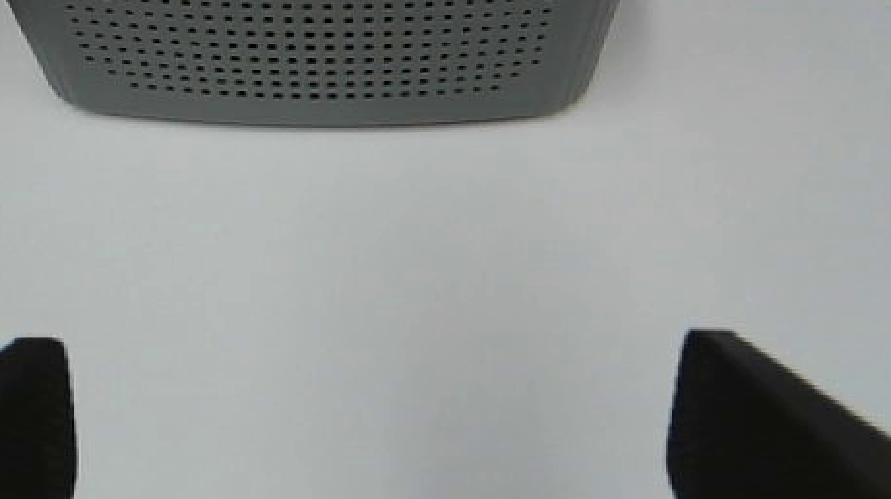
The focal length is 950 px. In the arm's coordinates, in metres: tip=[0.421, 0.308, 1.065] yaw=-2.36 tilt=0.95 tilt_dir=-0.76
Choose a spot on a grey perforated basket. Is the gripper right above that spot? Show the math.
Grey perforated basket: at (318, 20)
Where the gripper would land: below the picture
Error right in the picture ~ -0.029 m
Error up in the picture ~ 0.281 m
Picture right, in the arm's axes = (cos(yaw), sin(yaw)) = (cos(-2.36), sin(-2.36)) = (-0.710, -0.704)
Picture up, in the arm's axes = (-sin(yaw), cos(yaw)) = (0.704, -0.710)
Move = error right * picture right + error up * picture up = -0.029 * (-0.710, -0.704) + 0.281 * (0.704, -0.710) = (0.218, -0.179) m
Target = tip + move = (0.421, 0.308) + (0.218, -0.179) = (0.639, 0.129) m
Distance to move = sqrt(0.218**2 + (-0.179)**2) = 0.282 m
Lined up (within 0.02 m)? 0.282 >= 0.02, so no
